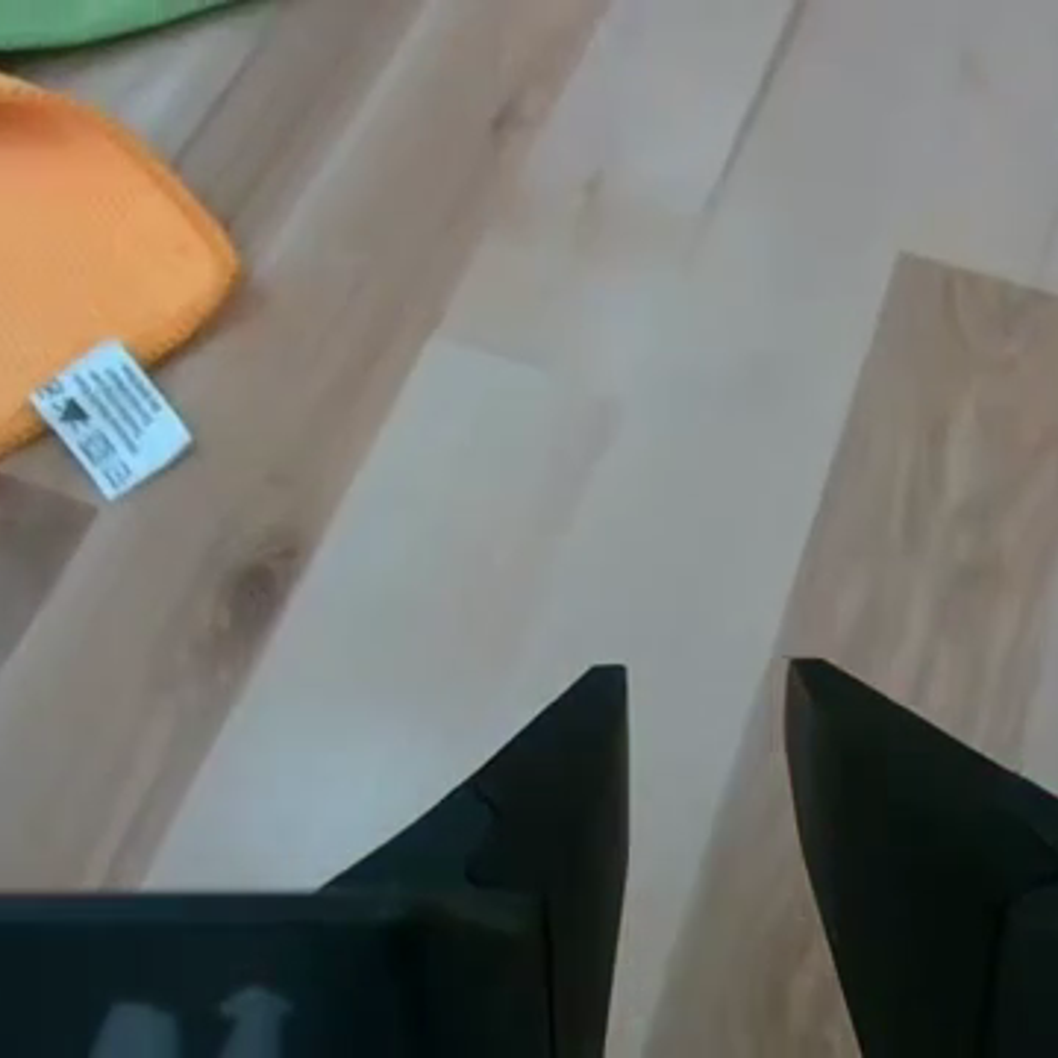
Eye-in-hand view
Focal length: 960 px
What's the depth of the small white tag in this frame in cm? A rough figure will do. Format: JSON
Answer: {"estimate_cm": 19}
the small white tag broader than 1 centimetre
Format: JSON
Answer: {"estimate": true}
What does the small white tag measure lengthwise in cm? A rough figure will do. Format: JSON
Answer: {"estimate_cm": 3}
